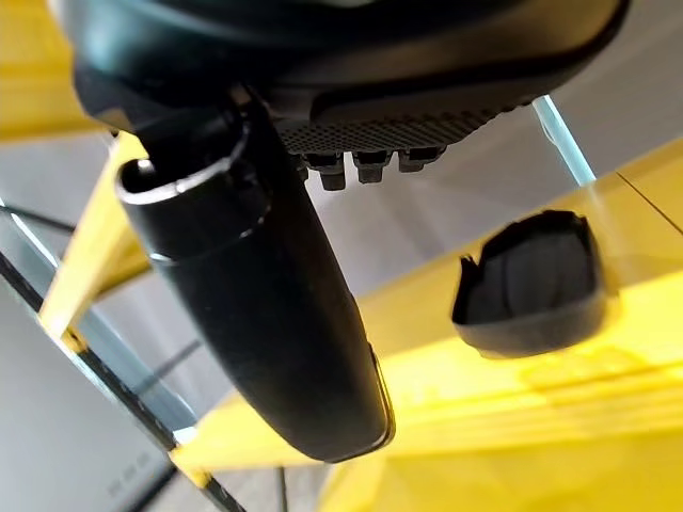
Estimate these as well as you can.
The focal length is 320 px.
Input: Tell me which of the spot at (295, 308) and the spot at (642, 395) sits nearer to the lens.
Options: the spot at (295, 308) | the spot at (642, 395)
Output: the spot at (295, 308)
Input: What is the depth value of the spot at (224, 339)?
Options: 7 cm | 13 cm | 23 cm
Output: 7 cm
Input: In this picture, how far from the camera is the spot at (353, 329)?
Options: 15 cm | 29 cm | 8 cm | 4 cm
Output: 8 cm
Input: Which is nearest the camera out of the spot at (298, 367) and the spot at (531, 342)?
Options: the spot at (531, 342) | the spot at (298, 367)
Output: the spot at (298, 367)
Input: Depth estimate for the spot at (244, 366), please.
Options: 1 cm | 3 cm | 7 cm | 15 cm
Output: 7 cm
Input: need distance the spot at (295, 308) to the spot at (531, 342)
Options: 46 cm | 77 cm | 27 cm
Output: 27 cm
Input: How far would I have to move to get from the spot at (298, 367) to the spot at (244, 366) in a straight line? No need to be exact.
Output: 1 cm.
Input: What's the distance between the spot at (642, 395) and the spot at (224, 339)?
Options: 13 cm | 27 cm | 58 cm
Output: 27 cm
